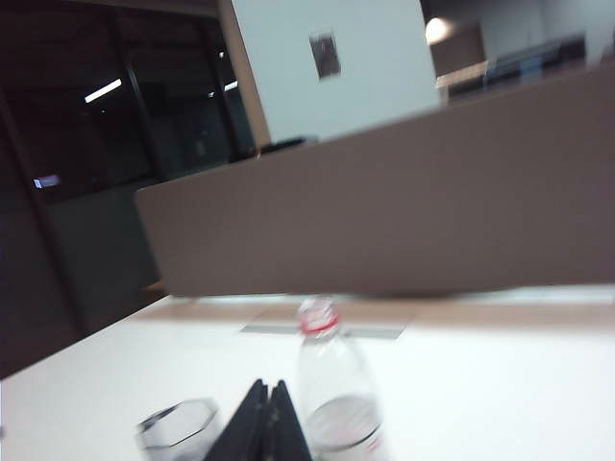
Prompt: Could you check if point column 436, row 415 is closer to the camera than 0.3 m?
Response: nope

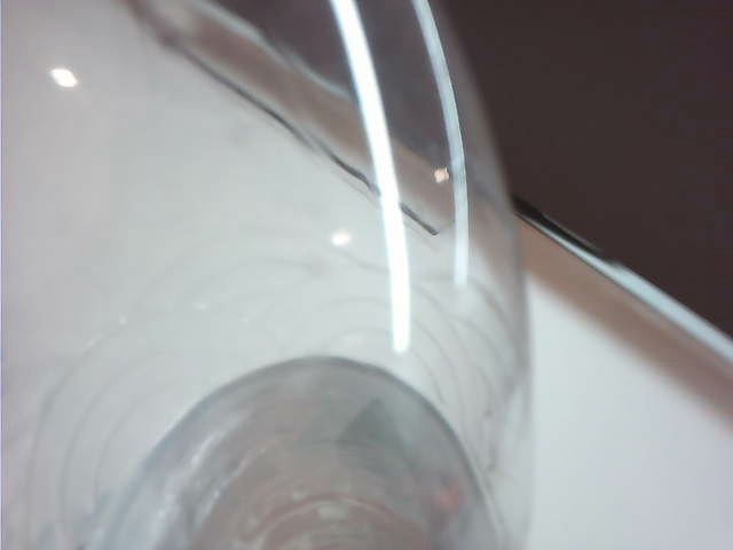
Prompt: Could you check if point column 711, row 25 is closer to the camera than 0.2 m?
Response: nope

